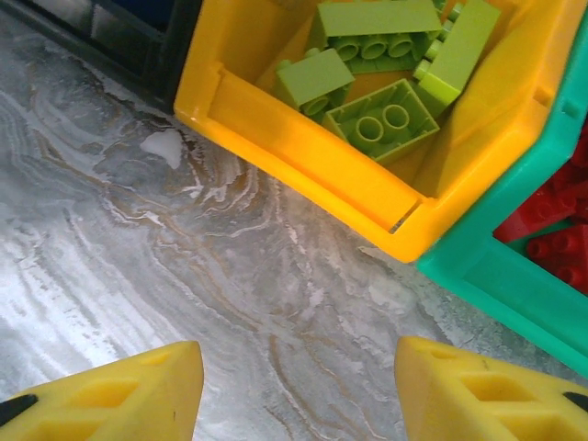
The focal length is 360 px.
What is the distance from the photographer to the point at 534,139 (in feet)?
0.380

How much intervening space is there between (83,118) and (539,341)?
232mm

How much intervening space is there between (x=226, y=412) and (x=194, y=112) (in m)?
0.126

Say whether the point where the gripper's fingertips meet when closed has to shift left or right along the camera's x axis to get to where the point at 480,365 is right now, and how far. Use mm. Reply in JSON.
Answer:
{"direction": "right", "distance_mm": 37}

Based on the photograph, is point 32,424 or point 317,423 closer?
point 32,424

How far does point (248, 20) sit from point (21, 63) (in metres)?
0.123

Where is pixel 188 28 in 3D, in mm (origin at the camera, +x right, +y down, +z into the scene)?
(-40, -71, 132)

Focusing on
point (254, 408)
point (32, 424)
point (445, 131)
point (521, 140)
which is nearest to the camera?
point (32, 424)

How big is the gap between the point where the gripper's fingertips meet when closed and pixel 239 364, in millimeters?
74

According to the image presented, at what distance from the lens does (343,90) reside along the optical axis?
0.170 metres

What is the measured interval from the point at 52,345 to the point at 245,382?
0.082m

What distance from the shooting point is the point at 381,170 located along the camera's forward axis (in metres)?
0.140

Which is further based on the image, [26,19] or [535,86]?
[26,19]

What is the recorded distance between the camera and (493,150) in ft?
0.394

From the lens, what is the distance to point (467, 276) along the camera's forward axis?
0.144 meters

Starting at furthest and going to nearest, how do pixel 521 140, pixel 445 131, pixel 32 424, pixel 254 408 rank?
pixel 445 131, pixel 254 408, pixel 521 140, pixel 32 424

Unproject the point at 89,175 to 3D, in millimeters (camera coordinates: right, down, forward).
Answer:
(-97, -21, 168)

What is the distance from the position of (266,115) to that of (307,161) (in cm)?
2.4

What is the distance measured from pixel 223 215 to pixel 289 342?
67 mm

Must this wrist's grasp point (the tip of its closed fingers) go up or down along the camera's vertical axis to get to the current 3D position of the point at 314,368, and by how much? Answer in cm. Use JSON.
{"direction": "down", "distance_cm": 3.1}

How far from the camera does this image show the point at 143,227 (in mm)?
166

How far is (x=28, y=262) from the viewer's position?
15.4cm

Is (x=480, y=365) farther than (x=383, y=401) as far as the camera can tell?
No

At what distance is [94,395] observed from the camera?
0.232ft

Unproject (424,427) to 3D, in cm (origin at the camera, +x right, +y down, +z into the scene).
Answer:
(2.7, 4.4, 7.6)

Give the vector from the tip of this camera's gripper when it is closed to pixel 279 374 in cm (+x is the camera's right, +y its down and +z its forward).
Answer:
(-0.8, 3.3, 6.5)

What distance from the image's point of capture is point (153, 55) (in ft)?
0.463
